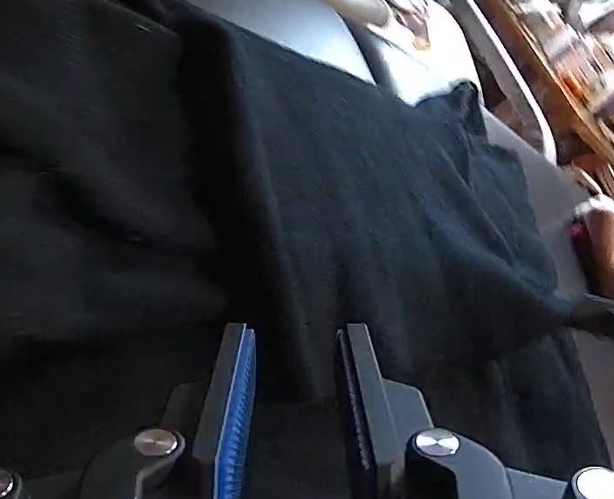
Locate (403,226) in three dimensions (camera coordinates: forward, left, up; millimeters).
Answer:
(257, -47, 11)

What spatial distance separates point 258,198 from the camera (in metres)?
0.19

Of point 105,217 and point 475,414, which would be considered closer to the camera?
point 105,217

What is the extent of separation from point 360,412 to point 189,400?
0.03m

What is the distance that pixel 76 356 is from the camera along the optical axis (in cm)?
13.9

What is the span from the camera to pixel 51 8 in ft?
0.50

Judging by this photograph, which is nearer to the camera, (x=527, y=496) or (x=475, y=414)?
(x=527, y=496)

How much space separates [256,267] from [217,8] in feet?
0.62

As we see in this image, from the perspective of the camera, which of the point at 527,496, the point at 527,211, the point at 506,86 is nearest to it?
the point at 527,496

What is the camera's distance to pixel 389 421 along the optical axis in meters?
0.09

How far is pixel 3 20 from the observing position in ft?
0.44

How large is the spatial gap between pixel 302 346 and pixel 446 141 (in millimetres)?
206

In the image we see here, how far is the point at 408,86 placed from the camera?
44.0 cm

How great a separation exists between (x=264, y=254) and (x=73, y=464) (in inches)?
3.66

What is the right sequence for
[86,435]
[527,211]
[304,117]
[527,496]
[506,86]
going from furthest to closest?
[506,86], [527,211], [304,117], [86,435], [527,496]

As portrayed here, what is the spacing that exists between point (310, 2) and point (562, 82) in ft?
4.21

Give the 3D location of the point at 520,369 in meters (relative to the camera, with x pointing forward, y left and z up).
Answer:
(0.307, -0.131, -0.076)

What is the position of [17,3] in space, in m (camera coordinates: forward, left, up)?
(0.142, 0.094, 0.077)

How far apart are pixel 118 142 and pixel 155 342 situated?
63 millimetres

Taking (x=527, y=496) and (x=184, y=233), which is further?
(x=184, y=233)

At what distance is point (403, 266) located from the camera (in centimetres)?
24.3

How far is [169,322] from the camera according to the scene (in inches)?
6.33

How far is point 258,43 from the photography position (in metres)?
0.24
